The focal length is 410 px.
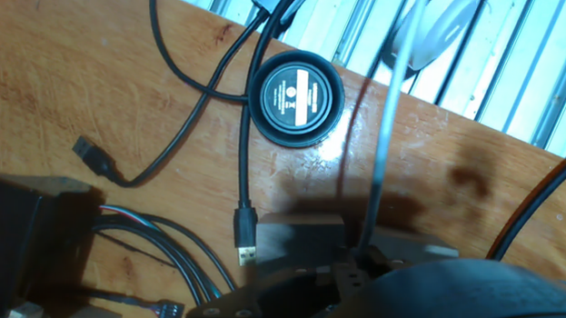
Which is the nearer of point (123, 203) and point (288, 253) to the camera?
point (288, 253)

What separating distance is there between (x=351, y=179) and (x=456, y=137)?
0.073m

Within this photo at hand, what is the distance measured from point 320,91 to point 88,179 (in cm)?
16.8

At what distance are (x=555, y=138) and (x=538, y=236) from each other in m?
0.064

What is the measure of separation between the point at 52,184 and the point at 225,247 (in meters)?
0.111

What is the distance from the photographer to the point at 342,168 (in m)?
0.270

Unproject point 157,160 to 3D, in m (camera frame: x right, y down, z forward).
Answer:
(-0.081, 0.001, 0.265)

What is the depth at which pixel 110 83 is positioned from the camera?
0.283 meters

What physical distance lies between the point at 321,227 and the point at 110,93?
173mm

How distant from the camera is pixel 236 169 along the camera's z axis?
275 mm

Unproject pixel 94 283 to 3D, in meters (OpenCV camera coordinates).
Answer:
(-0.128, 0.085, 0.281)

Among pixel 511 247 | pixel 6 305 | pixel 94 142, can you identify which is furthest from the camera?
pixel 94 142

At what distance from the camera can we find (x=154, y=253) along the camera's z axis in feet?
0.913

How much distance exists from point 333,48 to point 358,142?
6.5cm

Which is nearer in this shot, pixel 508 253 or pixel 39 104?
pixel 508 253

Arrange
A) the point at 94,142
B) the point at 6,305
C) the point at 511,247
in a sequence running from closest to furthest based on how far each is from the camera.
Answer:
the point at 6,305, the point at 511,247, the point at 94,142

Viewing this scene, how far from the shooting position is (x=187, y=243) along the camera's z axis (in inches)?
10.88

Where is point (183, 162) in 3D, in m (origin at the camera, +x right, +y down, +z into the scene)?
(-0.068, 0.002, 0.278)

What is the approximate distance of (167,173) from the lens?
0.279 metres

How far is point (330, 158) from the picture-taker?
0.271m

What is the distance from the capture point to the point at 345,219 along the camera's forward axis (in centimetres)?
27.0

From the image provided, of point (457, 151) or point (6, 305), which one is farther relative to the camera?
point (457, 151)

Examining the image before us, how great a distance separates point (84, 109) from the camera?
0.284 meters
